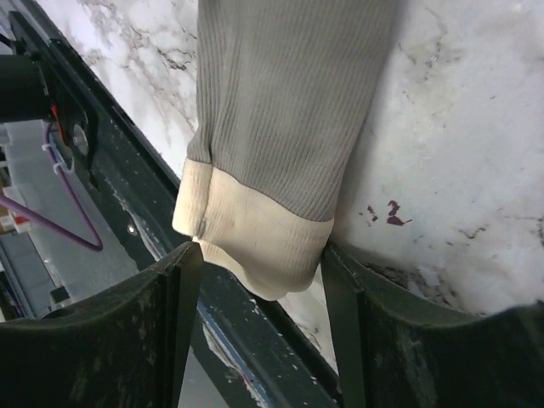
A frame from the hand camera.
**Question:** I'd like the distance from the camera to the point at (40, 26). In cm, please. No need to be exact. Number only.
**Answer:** 32

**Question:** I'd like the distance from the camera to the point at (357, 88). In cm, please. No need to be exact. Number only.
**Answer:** 11

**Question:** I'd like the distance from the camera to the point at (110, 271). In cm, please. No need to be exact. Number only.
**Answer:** 40

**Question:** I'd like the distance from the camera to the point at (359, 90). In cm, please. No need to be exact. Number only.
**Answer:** 11

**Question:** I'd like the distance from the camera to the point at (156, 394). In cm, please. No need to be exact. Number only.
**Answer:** 9

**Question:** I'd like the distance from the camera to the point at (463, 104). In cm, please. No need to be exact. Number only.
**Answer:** 10

